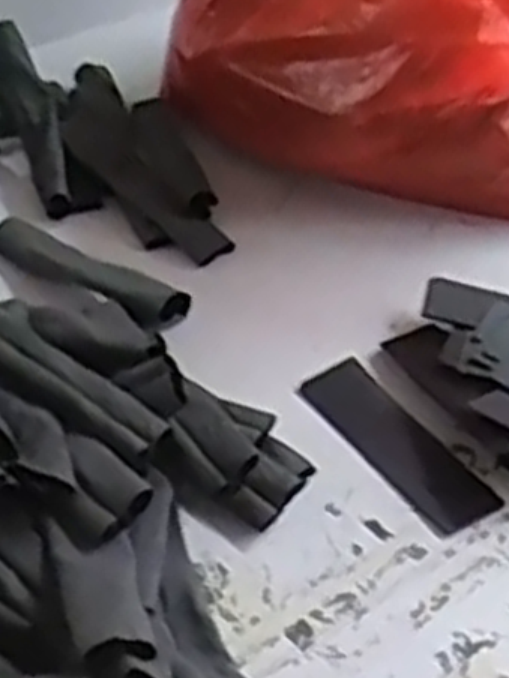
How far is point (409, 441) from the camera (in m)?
0.702
